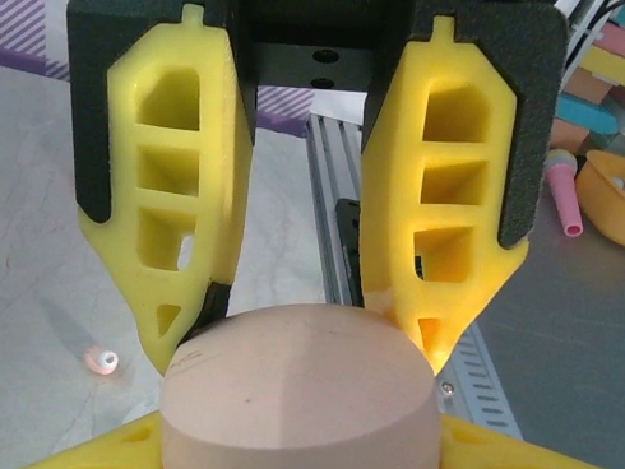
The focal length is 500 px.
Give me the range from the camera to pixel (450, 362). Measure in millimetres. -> 412 millimetres
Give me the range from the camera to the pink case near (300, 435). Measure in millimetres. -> 57 millimetres
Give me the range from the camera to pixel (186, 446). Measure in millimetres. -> 60 millimetres
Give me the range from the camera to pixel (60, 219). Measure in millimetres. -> 404 millimetres
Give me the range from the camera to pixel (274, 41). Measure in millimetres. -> 120 millimetres
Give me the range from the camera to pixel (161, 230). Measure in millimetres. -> 92 millimetres
